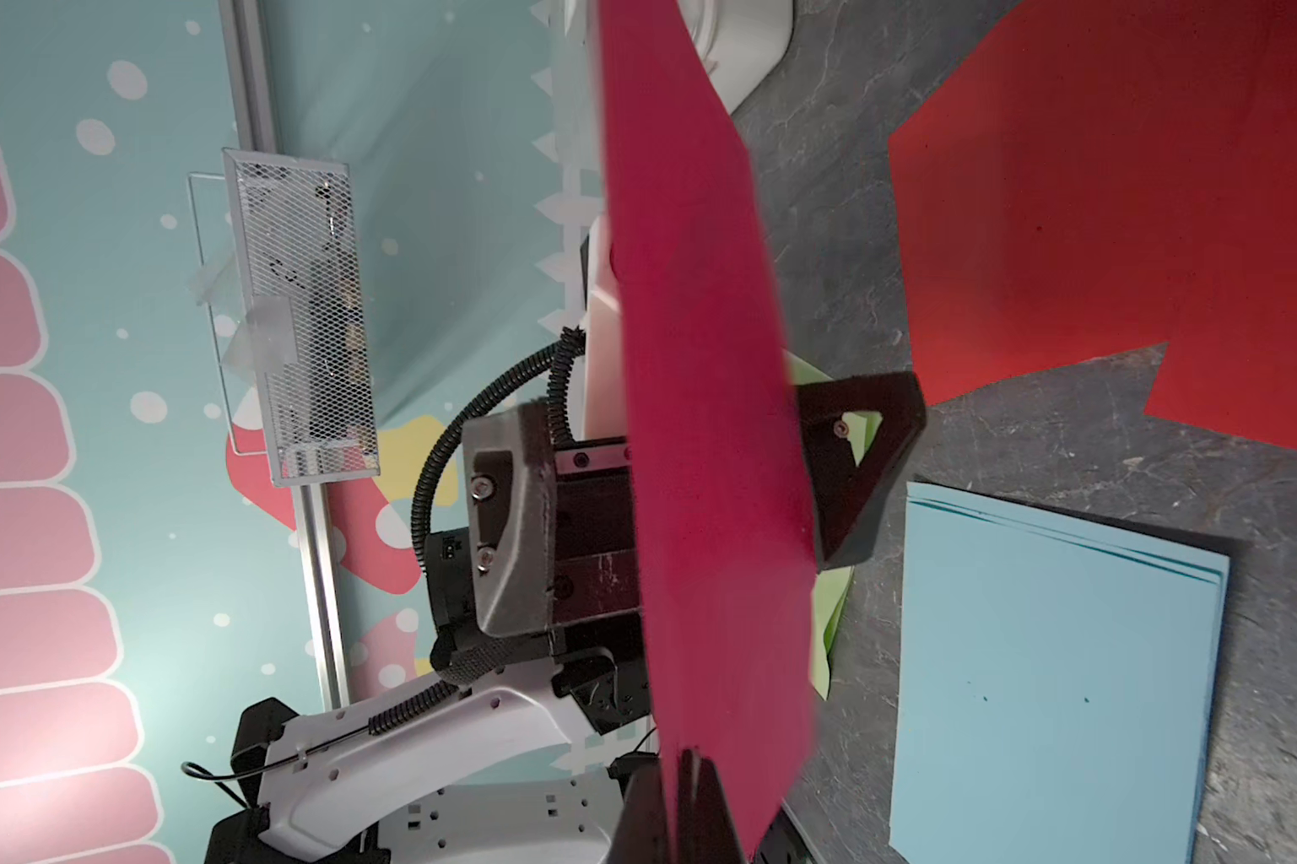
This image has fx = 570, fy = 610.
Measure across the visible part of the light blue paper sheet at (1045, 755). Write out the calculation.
Real size ≈ 15.5 cm
Edge pixels: (898, 737), (1202, 774)
Apparent size = √((1202 - 898)² + (774 - 737)²) = 306 px
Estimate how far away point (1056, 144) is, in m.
0.24
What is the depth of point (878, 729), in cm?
37.3
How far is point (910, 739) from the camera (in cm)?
34.4
